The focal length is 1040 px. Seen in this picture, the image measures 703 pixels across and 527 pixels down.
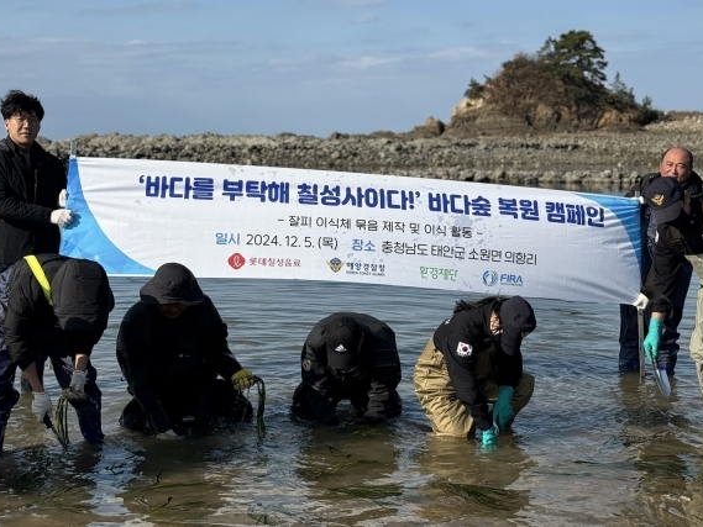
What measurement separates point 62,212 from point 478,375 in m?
2.74

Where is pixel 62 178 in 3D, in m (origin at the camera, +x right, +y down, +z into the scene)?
(-1.89, -0.56, 6.82)

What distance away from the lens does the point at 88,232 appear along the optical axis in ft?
23.0

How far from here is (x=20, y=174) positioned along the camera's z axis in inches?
252

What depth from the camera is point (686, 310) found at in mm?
10766

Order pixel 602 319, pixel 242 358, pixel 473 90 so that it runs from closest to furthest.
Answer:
pixel 242 358 → pixel 602 319 → pixel 473 90

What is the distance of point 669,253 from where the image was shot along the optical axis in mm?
6377

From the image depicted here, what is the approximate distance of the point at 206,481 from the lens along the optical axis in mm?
5624

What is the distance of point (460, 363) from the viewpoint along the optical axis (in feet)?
19.6

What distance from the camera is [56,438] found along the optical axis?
6387mm

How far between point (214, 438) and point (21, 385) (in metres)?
1.84

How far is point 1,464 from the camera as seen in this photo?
583cm

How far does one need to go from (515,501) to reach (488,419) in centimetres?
80

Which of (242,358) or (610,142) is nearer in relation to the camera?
(242,358)

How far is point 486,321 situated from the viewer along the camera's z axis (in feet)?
19.4

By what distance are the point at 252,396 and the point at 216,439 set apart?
41.2 inches

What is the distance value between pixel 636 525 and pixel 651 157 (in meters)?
30.4

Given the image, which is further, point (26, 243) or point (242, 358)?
point (242, 358)

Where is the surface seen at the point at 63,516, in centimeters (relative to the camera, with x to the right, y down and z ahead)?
(-141, 124, 511)

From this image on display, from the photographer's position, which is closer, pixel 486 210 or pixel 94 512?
pixel 94 512

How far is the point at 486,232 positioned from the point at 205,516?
3.10 meters

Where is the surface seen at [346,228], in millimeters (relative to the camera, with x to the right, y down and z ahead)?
(-34, -239, 7196)

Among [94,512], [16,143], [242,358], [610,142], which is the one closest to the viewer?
[94,512]
